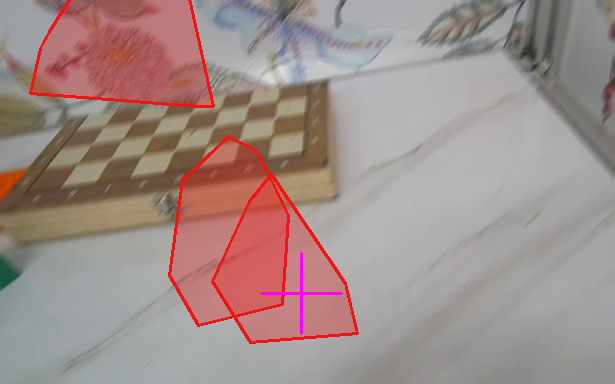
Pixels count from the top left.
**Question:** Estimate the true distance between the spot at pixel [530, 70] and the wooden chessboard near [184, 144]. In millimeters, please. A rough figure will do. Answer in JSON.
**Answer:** {"result_mm": 356}

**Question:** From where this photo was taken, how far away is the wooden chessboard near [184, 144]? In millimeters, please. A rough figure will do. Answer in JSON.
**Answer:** {"result_mm": 344}

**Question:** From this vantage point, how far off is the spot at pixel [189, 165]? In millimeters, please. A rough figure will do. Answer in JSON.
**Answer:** {"result_mm": 323}

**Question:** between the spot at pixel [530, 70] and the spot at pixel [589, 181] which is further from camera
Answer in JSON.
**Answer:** {"result": "spot at pixel [530, 70]"}

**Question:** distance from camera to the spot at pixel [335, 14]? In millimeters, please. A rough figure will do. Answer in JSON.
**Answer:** {"result_mm": 454}

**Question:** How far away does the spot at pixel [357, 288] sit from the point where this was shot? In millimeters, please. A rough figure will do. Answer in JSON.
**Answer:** {"result_mm": 248}

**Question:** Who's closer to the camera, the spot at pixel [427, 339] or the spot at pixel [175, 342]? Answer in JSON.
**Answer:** {"result": "spot at pixel [427, 339]"}

